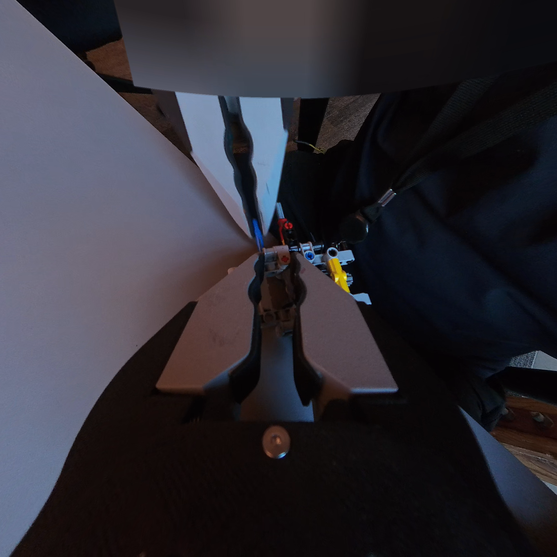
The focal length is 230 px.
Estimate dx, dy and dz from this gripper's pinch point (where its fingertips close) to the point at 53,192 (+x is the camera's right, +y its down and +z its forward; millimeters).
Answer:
(-153, -43, 6)

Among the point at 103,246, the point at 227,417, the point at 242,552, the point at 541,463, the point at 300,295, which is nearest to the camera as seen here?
the point at 242,552

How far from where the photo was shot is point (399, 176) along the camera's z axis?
0.196 m

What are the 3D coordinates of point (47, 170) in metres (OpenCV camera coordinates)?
(-0.161, -0.075, 0.163)

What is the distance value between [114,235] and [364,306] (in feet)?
0.535

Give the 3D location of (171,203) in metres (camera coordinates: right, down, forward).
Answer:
(-0.079, -0.055, 0.172)

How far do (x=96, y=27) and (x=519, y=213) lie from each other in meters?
0.991

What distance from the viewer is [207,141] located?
0.142m

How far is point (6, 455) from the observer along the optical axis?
112mm

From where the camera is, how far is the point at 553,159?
0.428 ft

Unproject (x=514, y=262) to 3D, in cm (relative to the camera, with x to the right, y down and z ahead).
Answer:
(15.7, -1.0, 15.5)

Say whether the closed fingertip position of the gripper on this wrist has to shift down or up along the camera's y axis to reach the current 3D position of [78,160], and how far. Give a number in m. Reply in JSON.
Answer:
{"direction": "up", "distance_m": 0.071}

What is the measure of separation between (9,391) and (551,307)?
326mm

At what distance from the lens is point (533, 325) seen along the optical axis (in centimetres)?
18.1

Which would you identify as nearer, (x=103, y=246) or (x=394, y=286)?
(x=103, y=246)

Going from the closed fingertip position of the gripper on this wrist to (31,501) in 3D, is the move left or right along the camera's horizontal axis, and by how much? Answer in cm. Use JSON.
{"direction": "left", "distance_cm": 11.4}

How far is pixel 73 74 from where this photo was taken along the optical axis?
195 millimetres

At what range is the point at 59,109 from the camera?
181 mm

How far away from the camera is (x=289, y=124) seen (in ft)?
0.462

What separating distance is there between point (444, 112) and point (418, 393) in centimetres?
19.2

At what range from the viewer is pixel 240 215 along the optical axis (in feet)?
0.504

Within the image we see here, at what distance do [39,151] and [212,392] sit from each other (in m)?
0.220

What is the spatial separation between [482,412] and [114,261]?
0.431m

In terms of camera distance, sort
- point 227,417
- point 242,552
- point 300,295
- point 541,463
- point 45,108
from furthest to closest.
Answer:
point 541,463
point 45,108
point 300,295
point 227,417
point 242,552

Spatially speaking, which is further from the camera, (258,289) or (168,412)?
(258,289)

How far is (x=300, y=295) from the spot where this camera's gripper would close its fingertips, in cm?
5.5

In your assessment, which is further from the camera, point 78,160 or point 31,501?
point 78,160
